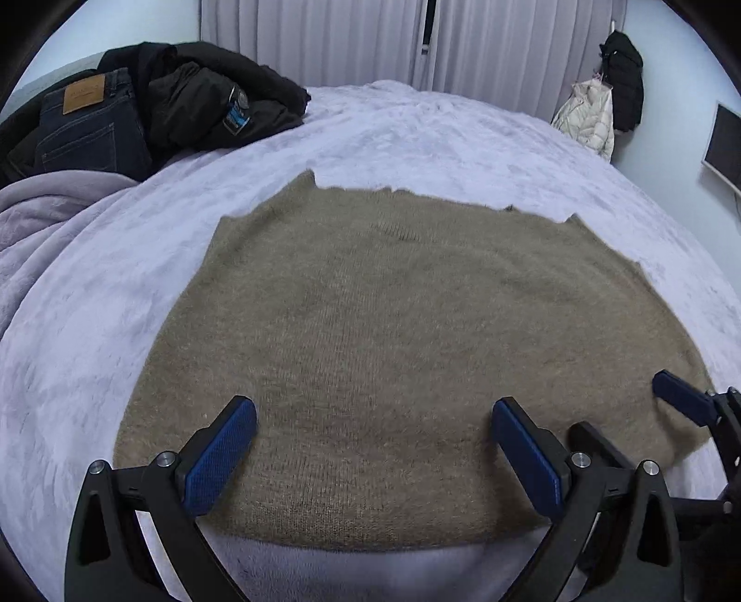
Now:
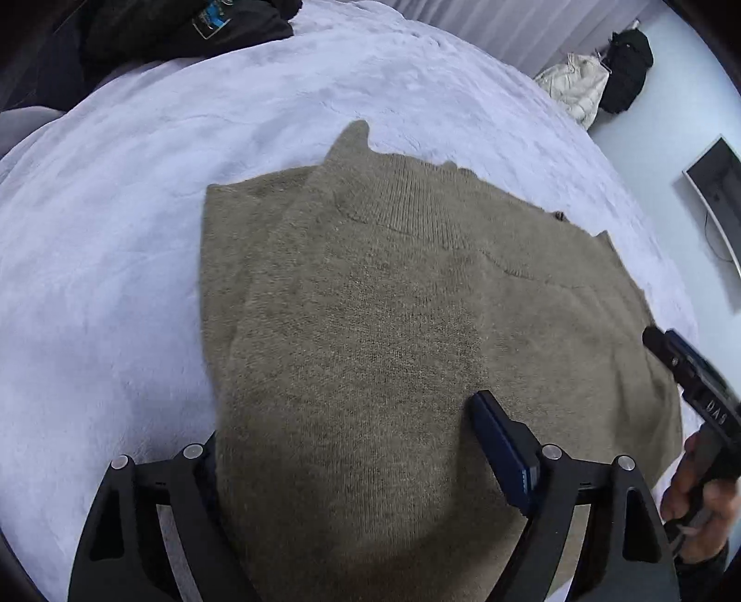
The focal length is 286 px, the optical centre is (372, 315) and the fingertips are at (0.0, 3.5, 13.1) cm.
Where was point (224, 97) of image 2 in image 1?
[246, 173]
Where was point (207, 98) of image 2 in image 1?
[235, 175]
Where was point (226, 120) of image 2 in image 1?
[244, 187]
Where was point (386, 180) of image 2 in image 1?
[318, 202]
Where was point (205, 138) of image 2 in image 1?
[228, 198]
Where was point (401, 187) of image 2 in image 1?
[327, 205]
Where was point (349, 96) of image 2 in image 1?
[326, 161]
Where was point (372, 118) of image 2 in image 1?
[337, 172]
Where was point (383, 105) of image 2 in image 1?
[350, 163]
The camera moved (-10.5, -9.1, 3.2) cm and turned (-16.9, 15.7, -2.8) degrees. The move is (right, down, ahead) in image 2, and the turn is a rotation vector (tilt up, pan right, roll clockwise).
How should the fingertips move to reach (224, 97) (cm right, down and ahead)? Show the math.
Same point in image 1: (246, 173)
Lens distortion: significant, but it mostly cancels in the depth
With the camera's turn undone = (246, 173) rotated by (16.9, -15.7, 2.8) degrees = (95, -19)
Disparity in x = 95 - 224 = -129 px
Pixels from centre = 95 - 372 = -277 px
Depth = (focal length * move right - pixels from centre * move ahead) / disparity = (286 * (-10.5) - (-277) * 3.2) / (-129) = (-3003 - (-886.4)) / (-129) = -2116.6 / (-129) = 16.4 cm
Right of the camera ~ -12.4 cm
Down from the camera ~ -18.5 cm
Offset = (right, down, depth) - fingertips = (-12.4, -18.5, 16.4) - (0.0, 3.5, 13.1) = (-12.4, -22.0, 3.3) cm
Is that point where the fingertips would close? no
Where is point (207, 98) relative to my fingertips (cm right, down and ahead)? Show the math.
Same point in image 1: (235, 175)
Lens distortion: significant, but it mostly cancels in the depth
With the camera's turn undone = (235, 175) rotated by (16.9, -15.7, 2.8) degrees = (75, -21)
Disparity in x = 75 - 207 = -132 px
Pixels from centre = 75 - 372 = -297 px
Depth = (focal length * move right - pixels from centre * move ahead) / disparity = (286 * (-10.5) - (-297) * 3.2) / (-132) = (-3003 - (-950.4)) / (-132) = -2052.6 / (-132) = 15.5 cm
Right of the camera ~ -13.6 cm
Down from the camera ~ -17.9 cm
Offset = (right, down, depth) - fingertips = (-13.6, -17.9, 15.5) - (0.0, 3.5, 13.1) = (-13.6, -21.4, 2.4) cm
Is that point where the fingertips would close? no
